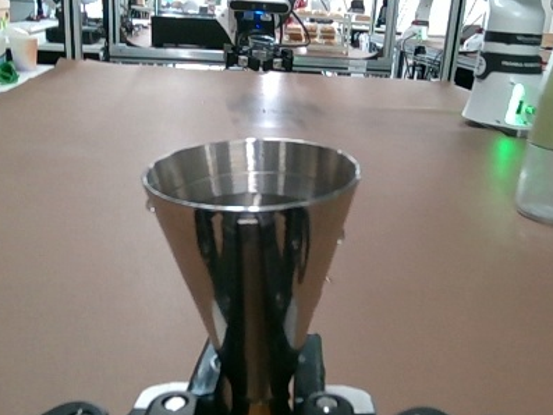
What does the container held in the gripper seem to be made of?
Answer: Shiny, polished metal
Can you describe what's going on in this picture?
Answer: A gripper holds a shiny, cone-shaped metal cup over a plain brown tabletop. White robotic equipment stands at the far side of the table, one piece with a glowing green light, and a busy workspace with metal framing fills the background.
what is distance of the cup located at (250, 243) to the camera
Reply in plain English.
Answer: About 10.3 cm.
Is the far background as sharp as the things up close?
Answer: No, the background looks softer and less detailed than the objects up close.
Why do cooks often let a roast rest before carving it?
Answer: Resting helps the meat hold on to its juices when it is sliced.
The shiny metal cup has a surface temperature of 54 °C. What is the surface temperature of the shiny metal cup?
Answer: The surface temperature of the shiny metal cup is 54 °C.
